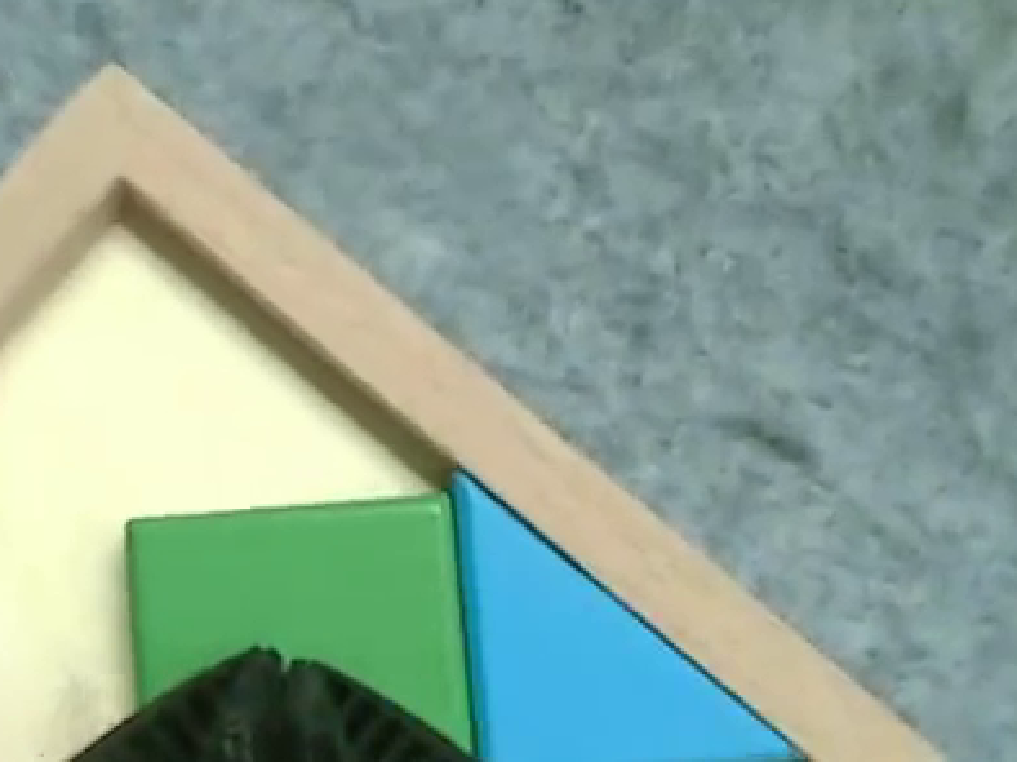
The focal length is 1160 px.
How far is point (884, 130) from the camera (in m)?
0.14
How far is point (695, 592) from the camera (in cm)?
12.6
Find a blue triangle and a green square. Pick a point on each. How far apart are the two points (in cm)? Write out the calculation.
Blue triangle: at (582, 693), depth ≈ 12.4 cm
Green square: at (347, 585), depth ≈ 12.4 cm
Offset in the image plane ≈ 2.8 cm
Depth offset = 12.4 − 12.4 = 0.0 cm
Distance = √(offset in the image plane² + depth offset²) = √(2.8² + 0.0²) = 2.8 cm
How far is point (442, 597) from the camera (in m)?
0.12
